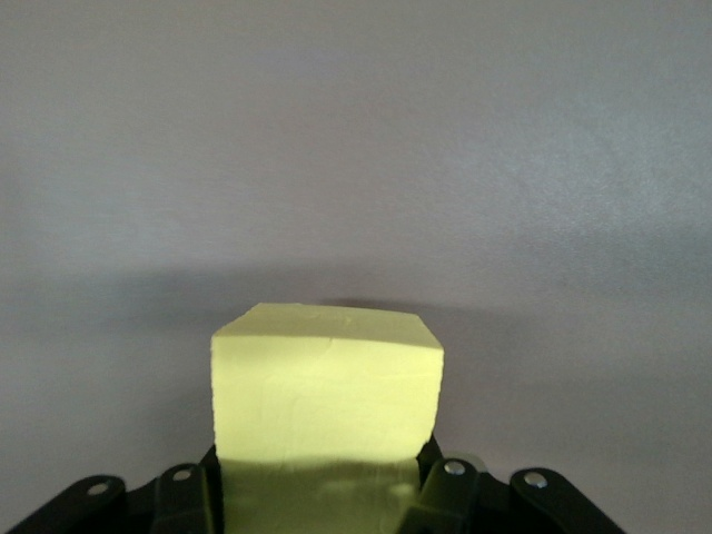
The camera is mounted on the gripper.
Prompt: Estimate the distance from the camera to the yellow block at x=326, y=383. [mm] Answer in JSON.
Response: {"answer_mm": 113}

Prompt: Estimate the distance from the camera to the surface at x=76, y=40. [mm] Answer in JSON.
Response: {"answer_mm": 206}

Prompt: Estimate the distance from the camera to the surface at x=565, y=263. [mm] Answer in JSON.
Response: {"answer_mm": 193}

Prompt: Estimate the distance from the camera to the surface at x=309, y=416. [mm] Answer in JSON.
Response: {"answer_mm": 113}

Prompt: Estimate the distance from the camera to the surface at x=534, y=28. [mm] Answer in JSON.
Response: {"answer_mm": 188}

Prompt: Estimate the distance from the camera to the surface at x=218, y=229. [mm] Answer in JSON.
Response: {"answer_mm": 205}

Prompt: Which is closer: the surface at x=564, y=26, the surface at x=261, y=372? Answer in JSON.
Response: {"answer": "surface at x=261, y=372"}

